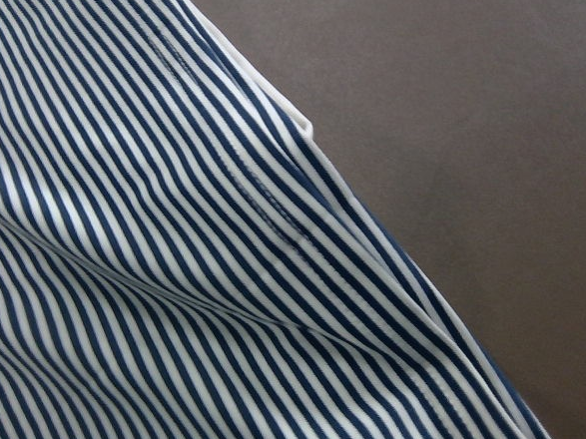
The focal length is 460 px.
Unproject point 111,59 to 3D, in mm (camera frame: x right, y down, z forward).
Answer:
(-88, -78, 224)

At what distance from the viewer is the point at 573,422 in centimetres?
15.9

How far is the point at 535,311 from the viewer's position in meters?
0.172

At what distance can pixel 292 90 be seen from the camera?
0.215m

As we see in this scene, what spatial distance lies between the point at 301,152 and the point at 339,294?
0.193ft

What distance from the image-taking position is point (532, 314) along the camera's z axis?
6.76 inches

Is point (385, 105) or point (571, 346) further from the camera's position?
point (385, 105)

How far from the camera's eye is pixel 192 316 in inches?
7.45

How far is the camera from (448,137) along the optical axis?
19.7 cm

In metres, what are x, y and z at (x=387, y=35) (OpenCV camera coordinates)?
(0.044, -0.086, 0.216)

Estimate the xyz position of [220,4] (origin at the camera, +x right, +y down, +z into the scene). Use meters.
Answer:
(-0.037, -0.109, 0.236)

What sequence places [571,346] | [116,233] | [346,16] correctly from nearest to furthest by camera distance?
1. [571,346]
2. [116,233]
3. [346,16]

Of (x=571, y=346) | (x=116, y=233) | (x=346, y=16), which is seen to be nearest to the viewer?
(x=571, y=346)

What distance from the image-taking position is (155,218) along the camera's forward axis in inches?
7.60

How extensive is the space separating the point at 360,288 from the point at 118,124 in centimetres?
13.3

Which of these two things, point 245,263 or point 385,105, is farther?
point 385,105

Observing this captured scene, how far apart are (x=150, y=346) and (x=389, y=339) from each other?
3.71 inches

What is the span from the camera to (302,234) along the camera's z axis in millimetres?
179

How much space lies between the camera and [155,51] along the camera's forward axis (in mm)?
220

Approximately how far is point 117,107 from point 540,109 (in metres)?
0.187

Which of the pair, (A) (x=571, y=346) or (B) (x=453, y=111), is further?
(B) (x=453, y=111)

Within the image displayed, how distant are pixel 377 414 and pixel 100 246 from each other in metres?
0.126

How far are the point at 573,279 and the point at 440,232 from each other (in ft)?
0.167
